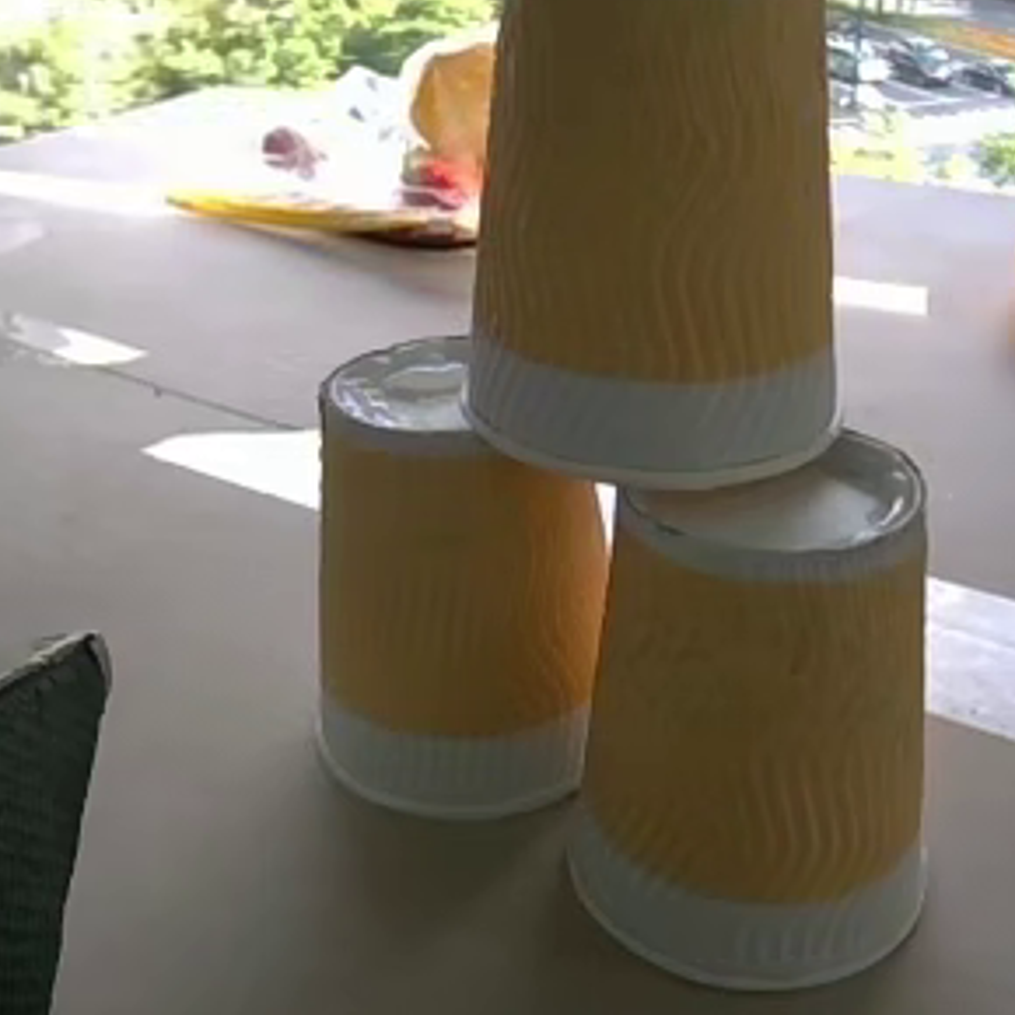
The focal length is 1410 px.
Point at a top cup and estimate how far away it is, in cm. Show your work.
Pixel: (656, 201)
Edges: (484, 204), (827, 204)
Apparent size = 827 - 484 = 343 px
True size: about 5.4 cm
Depth = focal length * true size / apparent size = 1410 * 5.4 / 343 = 22.2 cm
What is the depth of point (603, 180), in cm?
21.2
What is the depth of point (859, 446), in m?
0.249
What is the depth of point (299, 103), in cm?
86.3
